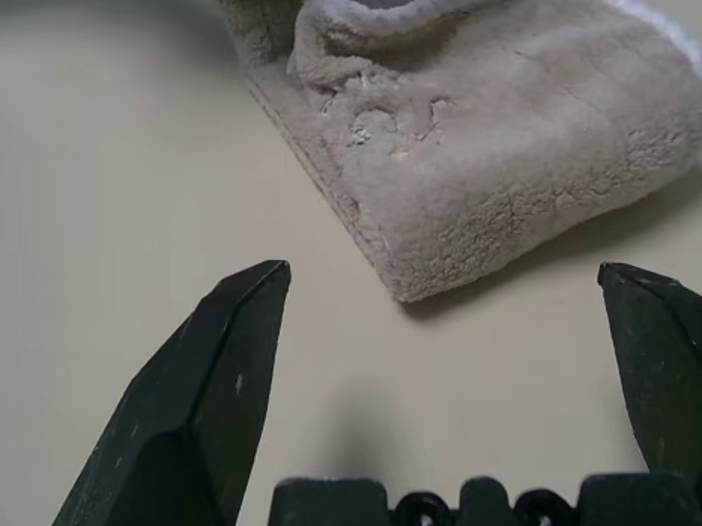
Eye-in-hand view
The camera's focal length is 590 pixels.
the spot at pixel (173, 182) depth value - 207 mm
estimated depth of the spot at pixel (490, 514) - 63 mm
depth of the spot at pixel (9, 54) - 269 mm
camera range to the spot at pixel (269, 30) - 232 mm
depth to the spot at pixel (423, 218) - 161 mm
